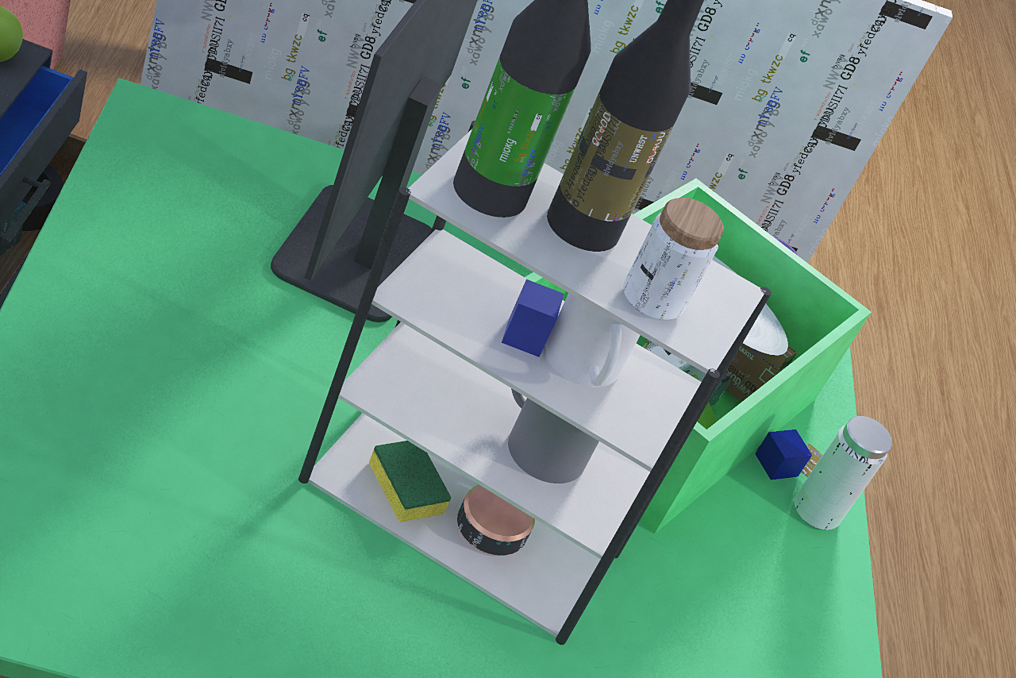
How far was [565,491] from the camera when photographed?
5.664 ft

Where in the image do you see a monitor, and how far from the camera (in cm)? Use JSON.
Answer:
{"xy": [374, 156], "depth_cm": 187.4}

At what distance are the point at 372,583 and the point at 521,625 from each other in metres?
0.171

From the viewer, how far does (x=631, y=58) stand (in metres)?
1.442

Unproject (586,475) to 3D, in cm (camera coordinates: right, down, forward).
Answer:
(8.5, 14.9, 175.3)

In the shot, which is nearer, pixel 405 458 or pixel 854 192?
pixel 405 458

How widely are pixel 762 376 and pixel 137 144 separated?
883 millimetres

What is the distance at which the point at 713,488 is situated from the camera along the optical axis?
2.021 m

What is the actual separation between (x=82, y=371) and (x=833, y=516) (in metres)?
0.924

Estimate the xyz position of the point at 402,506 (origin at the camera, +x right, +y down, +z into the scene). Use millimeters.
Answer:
(-118, 188, 1800)

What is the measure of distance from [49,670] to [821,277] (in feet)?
3.611

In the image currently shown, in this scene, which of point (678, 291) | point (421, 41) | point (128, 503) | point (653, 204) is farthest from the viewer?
point (653, 204)

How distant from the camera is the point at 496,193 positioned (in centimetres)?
153.5

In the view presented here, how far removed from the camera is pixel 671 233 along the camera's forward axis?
57.33 inches

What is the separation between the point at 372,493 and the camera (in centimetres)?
183.1

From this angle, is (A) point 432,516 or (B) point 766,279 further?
(B) point 766,279

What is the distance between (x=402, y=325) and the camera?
183.1 centimetres

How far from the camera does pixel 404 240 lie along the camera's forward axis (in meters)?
2.159

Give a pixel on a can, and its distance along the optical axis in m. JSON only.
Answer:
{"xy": [493, 523], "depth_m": 1.808}
